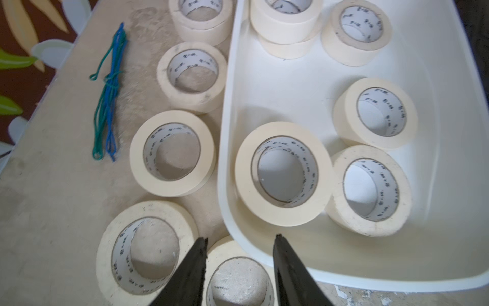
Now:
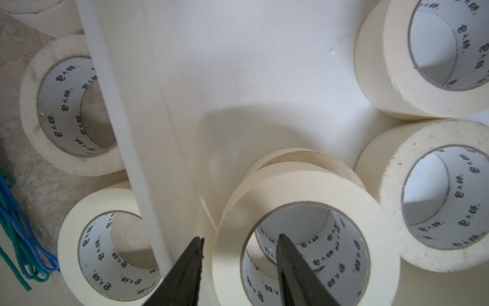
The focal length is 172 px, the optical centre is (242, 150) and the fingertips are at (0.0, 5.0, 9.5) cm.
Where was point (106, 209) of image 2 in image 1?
[178, 121]
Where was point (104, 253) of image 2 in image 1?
[152, 153]
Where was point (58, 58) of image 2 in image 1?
[192, 47]
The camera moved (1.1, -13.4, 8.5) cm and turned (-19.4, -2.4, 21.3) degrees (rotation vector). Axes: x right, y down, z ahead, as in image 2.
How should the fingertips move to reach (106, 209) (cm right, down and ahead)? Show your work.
Same point in image 1: (178, 121)
Lens distortion: small
Without the rotation = (178, 121) rotated by (19.4, 2.4, -21.3) degrees = (162, 85)
Parallax in y = 85 - 209 = -124 px
Pixels from centre = 85 - 150 = -65 px
Depth = (focal length × move down - pixels from centre × move ahead) / parallax = (172 × (-13.4) - (-65) × 8.5) / (-124) = (-2304.8 - (-552.5)) / (-124) = -1752.3 / (-124) = 14.1 cm
Right of the camera ≈ -11.2 cm
Down from the camera ≈ 4.6 cm
From the fingertips = (right, down, depth) - fingertips = (-11.2, 4.6, 14.1) - (0.0, 5.0, 9.5) = (-11.2, -0.4, 4.6) cm
Between the fingers? no
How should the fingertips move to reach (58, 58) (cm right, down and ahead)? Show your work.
Same point in image 1: (192, 47)
Lens distortion: small, but non-square pixels can throw off triangulation
Depth by eye ≈ 14.2 cm
Right of the camera ≈ -15.3 cm
Down from the camera ≈ -7.1 cm
From the fingertips = (right, down, depth) - fingertips = (-15.3, -7.1, 14.2) - (0.0, 5.0, 9.5) = (-15.3, -12.1, 4.7) cm
Between the fingers? no
